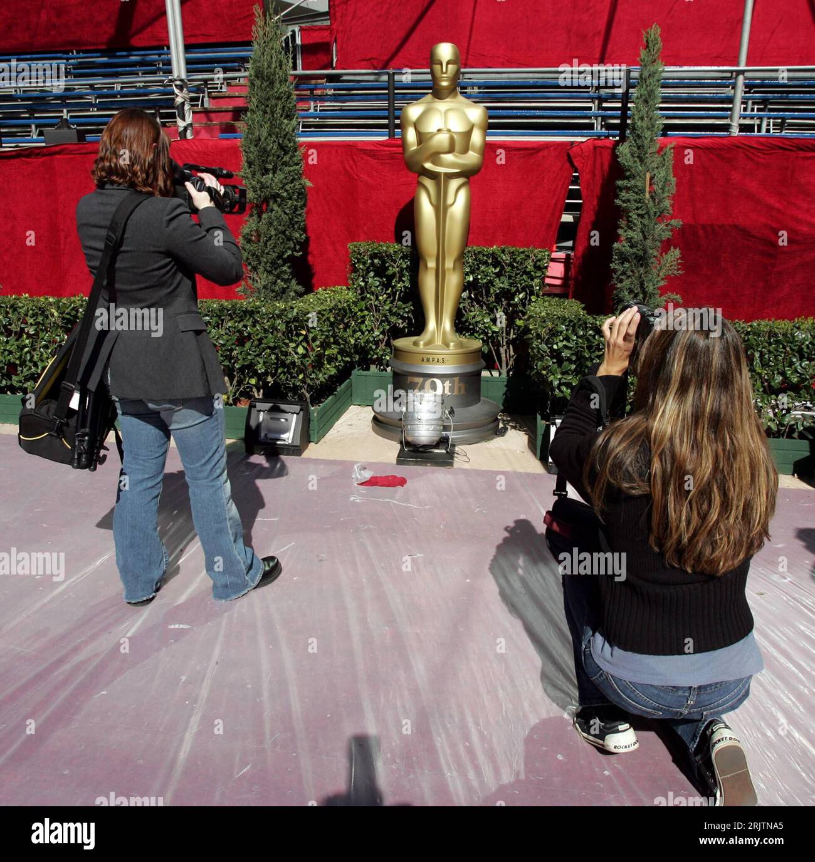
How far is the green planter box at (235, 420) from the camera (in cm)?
555.5
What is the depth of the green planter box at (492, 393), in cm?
652.7
